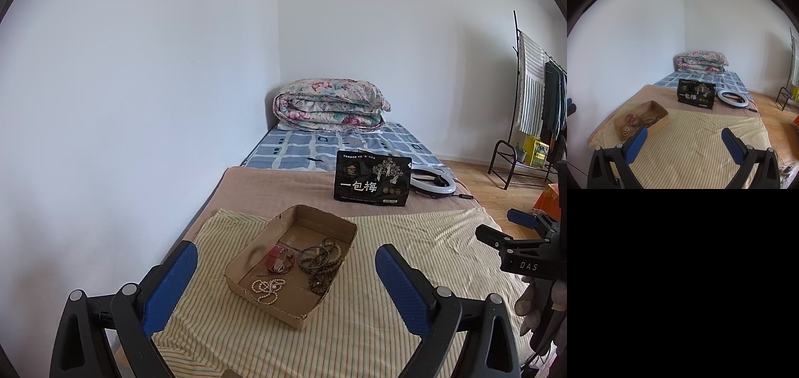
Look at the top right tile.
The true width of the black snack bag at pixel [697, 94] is 15cm.
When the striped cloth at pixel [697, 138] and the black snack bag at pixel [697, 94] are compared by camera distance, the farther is the black snack bag.
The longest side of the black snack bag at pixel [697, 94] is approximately 24cm.
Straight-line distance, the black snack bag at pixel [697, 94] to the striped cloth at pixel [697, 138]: 27cm.
